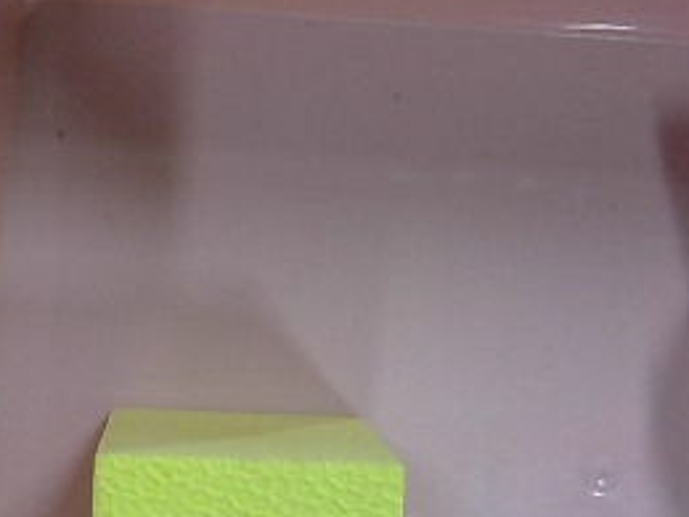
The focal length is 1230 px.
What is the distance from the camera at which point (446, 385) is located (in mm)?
313

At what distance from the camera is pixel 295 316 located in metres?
0.307

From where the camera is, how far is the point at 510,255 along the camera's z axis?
0.315m

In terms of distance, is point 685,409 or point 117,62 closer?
point 117,62

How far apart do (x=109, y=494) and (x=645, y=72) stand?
17.3 centimetres

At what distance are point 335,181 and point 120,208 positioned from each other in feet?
0.176

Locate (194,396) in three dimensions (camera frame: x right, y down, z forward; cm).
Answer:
(-3.7, 3.4, 30.4)

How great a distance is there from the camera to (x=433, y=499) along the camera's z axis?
0.313 meters

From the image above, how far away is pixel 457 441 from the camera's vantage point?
0.313 metres

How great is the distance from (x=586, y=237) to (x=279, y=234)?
0.257 ft

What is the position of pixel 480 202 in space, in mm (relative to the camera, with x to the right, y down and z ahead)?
(34, -14, 313)

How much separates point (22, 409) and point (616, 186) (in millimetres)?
159

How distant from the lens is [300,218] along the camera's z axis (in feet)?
1.007

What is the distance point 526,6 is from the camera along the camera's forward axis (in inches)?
11.70

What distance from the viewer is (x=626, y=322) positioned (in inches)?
12.56

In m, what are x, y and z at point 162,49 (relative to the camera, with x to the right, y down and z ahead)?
(-0.045, -0.052, 0.302)

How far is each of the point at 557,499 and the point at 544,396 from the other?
26 mm

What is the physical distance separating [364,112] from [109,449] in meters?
0.110

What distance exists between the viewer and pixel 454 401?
31.3cm
